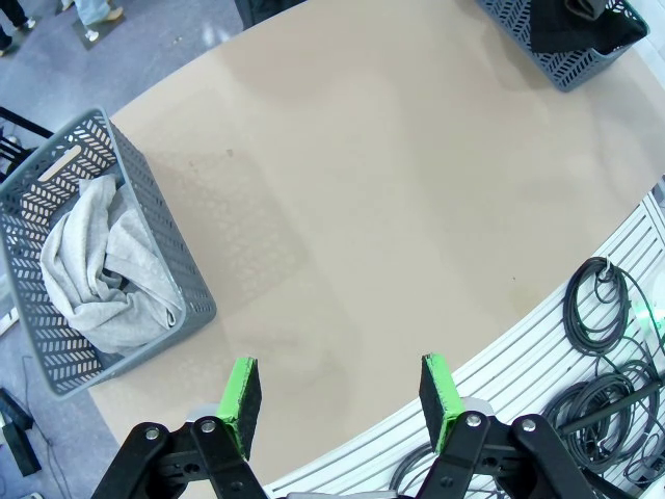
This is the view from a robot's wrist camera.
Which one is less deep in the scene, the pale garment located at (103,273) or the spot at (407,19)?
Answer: The pale garment located at (103,273)
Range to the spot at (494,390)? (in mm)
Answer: 575 mm
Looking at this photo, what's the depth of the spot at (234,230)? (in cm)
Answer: 48.1 cm
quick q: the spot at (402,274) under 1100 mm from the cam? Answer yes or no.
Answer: Yes
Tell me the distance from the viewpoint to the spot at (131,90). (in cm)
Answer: 149.9 cm
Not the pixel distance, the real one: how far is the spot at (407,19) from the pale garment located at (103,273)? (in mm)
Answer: 588 mm
